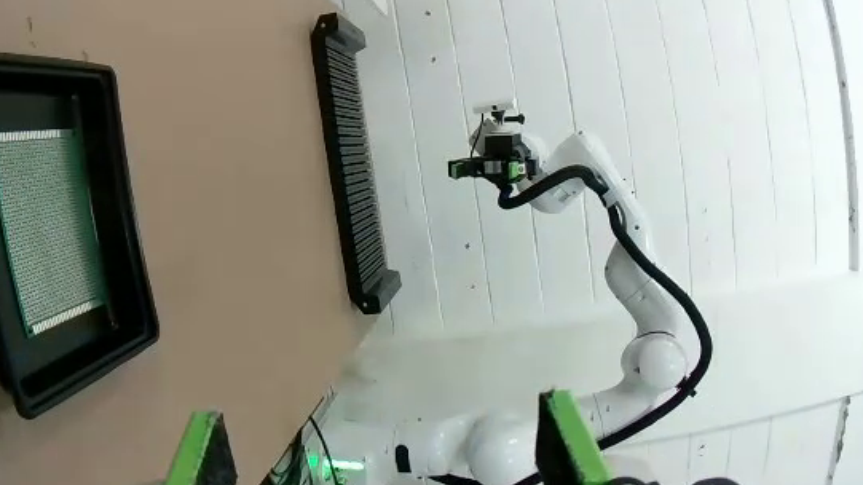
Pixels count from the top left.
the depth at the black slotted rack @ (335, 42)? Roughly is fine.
889 mm

